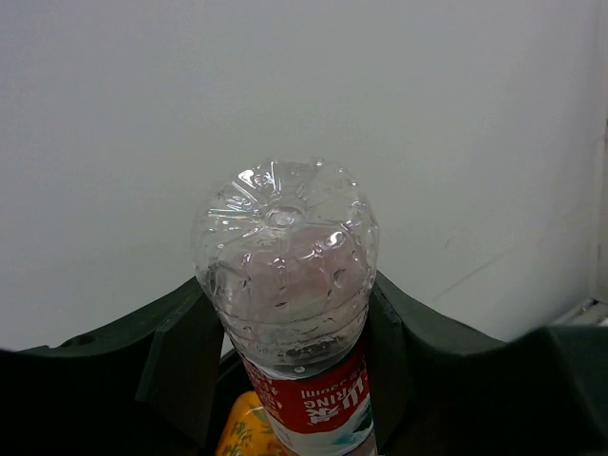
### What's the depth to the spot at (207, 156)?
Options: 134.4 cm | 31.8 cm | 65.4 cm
31.8 cm

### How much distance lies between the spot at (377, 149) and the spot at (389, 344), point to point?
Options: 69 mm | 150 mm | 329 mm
329 mm

